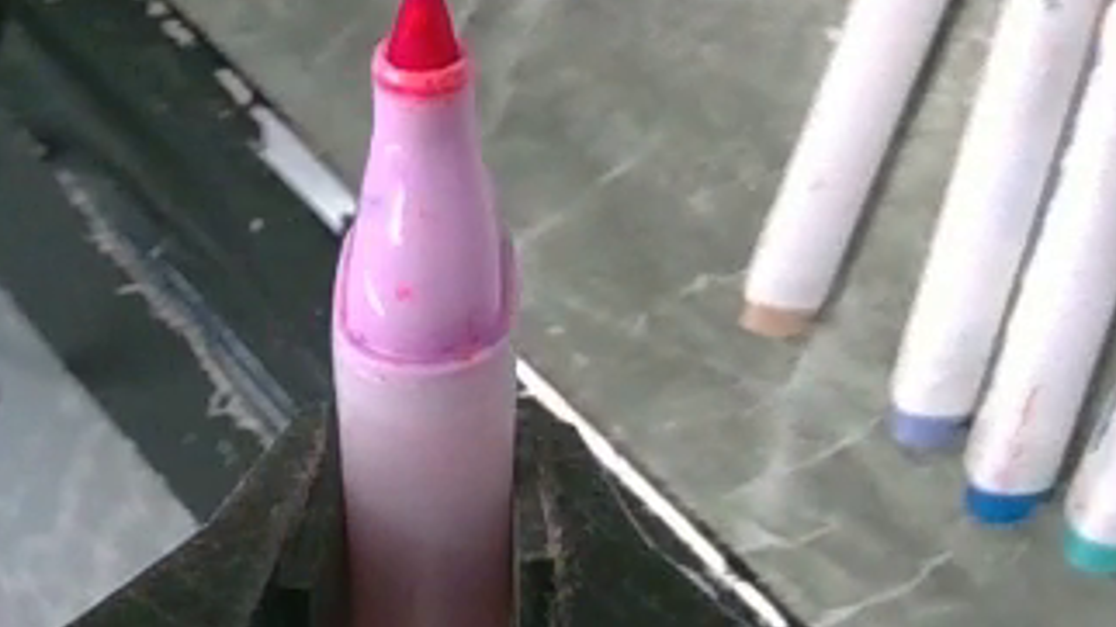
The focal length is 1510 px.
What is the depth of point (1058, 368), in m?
0.207
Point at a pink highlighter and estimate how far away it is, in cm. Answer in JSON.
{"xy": [424, 254], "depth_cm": 11.0}
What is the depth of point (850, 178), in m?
0.224
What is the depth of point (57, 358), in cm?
41.4
